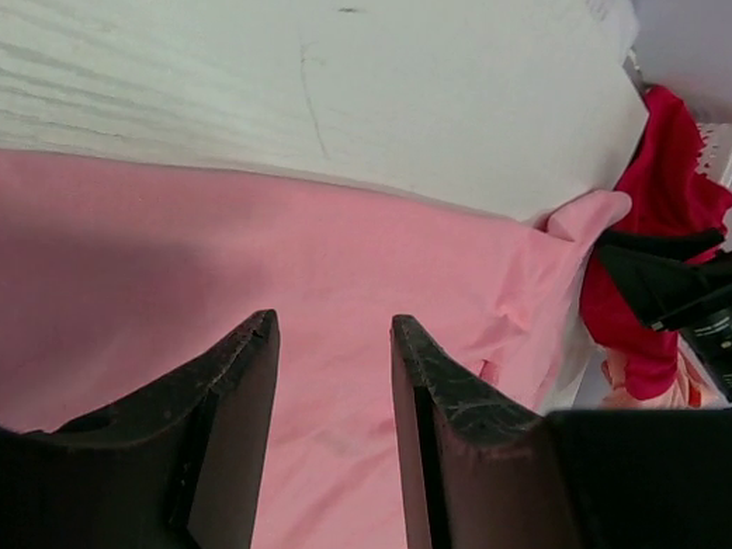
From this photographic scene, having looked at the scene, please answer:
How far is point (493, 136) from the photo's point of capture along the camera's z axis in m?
0.296

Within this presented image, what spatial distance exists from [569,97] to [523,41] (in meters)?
0.107

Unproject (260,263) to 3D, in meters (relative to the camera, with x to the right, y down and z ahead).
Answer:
(-0.035, -0.004, 0.181)

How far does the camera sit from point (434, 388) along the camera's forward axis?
0.303ft

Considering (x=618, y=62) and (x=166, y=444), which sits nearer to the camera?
(x=166, y=444)

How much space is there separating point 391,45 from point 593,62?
0.828ft

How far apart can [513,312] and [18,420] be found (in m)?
0.314

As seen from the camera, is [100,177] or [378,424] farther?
[378,424]

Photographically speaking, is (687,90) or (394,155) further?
(687,90)

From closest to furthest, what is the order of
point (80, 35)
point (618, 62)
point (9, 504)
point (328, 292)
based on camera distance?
point (9, 504), point (80, 35), point (328, 292), point (618, 62)

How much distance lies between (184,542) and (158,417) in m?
0.017

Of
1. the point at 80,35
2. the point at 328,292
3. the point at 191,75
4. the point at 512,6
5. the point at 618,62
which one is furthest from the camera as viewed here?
the point at 618,62

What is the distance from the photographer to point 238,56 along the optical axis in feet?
0.480

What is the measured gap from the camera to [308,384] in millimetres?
229

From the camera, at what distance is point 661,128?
0.617 metres

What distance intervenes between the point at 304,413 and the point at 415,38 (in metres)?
0.158

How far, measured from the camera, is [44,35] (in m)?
0.107

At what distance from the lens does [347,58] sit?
0.595 ft

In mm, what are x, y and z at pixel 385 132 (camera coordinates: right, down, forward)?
(8, -55, 214)

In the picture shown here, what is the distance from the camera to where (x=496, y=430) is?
0.240 feet

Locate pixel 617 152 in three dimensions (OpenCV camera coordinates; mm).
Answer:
(248, -120, 544)

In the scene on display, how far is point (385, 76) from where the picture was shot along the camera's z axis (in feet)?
0.662

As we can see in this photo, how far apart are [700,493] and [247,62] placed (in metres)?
0.147
